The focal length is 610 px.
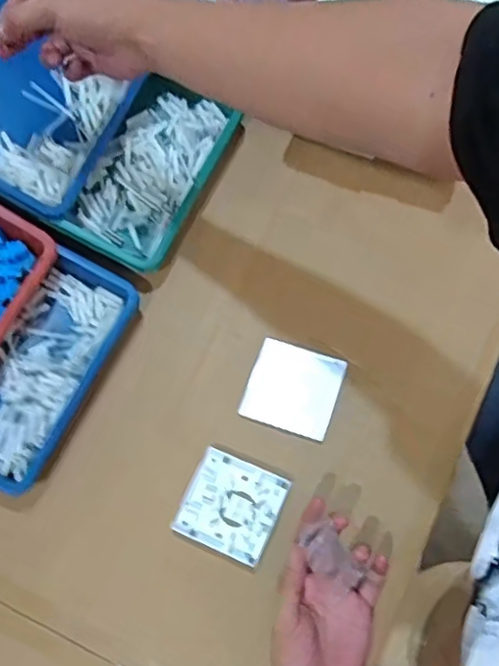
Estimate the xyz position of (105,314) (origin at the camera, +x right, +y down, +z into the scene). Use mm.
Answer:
(-149, -16, 635)

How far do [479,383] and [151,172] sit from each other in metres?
0.413

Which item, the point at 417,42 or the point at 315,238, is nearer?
the point at 417,42

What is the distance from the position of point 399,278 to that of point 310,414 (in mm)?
173

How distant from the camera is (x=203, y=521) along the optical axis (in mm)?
562

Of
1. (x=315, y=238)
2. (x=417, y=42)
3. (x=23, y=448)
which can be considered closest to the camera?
(x=417, y=42)

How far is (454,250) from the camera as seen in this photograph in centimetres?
65.1

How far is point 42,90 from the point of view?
671mm

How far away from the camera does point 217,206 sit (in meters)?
0.697

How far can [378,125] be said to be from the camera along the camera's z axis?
16.52 inches

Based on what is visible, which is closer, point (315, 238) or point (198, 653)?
point (198, 653)

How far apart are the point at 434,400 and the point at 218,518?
0.243 metres

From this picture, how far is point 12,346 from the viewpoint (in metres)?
0.618

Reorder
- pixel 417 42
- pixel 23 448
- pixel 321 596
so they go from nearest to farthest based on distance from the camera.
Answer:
pixel 417 42 → pixel 321 596 → pixel 23 448

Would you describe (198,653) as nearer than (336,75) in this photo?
No

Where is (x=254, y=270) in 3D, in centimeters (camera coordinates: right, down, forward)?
(0.5, -6.3, 67.0)

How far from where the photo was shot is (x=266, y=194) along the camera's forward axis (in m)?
0.703

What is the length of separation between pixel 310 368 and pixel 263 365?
0.047 meters

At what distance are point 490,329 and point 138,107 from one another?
1.492 feet

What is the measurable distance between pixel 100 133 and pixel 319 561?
0.500 meters

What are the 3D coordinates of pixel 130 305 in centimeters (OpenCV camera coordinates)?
(-12.4, -2.6, 63.9)

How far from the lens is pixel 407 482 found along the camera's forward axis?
57.3 cm

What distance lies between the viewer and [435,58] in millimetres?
374
